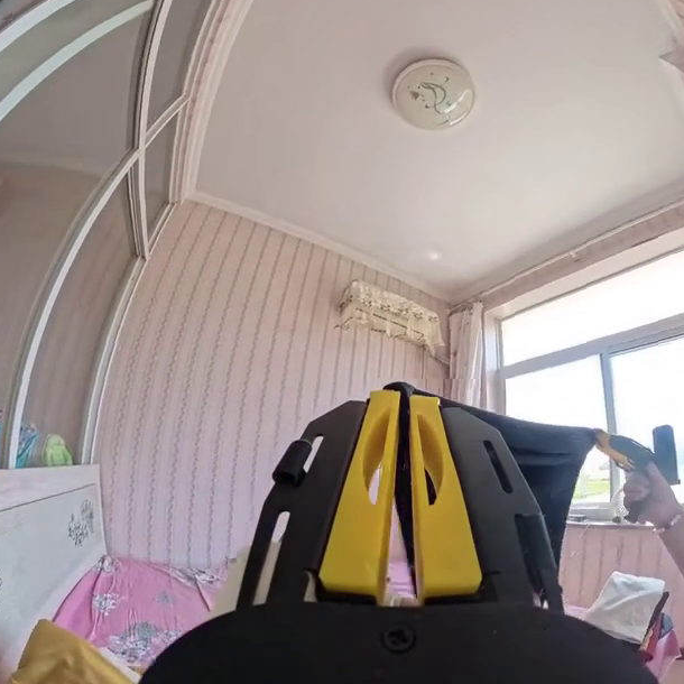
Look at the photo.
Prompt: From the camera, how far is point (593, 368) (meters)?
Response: Approximately 2.05 m.

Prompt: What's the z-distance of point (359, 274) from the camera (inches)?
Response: Approximately 119 in.

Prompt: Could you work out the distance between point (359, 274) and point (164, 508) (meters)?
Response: Approximately 2.48 m.

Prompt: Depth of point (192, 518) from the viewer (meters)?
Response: Approximately 1.75 m.

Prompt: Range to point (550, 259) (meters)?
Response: Approximately 2.45 m.

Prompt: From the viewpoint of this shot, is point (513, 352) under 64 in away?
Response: Nope.

